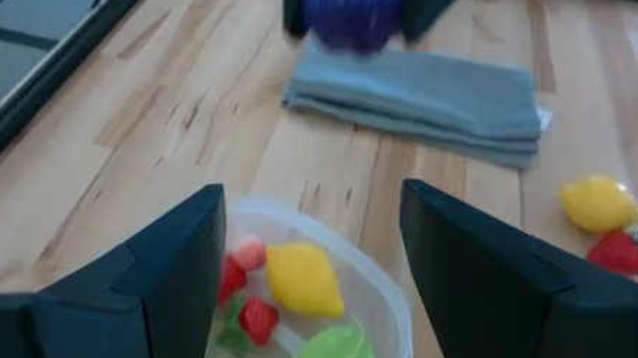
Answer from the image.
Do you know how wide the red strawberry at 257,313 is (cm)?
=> Maybe 2.2 cm.
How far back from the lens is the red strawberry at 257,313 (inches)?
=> I'd estimate 11.5 in.
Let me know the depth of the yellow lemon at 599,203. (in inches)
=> It's about 13.9 in away.
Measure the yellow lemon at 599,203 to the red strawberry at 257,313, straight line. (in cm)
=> Approximately 27.1 cm.
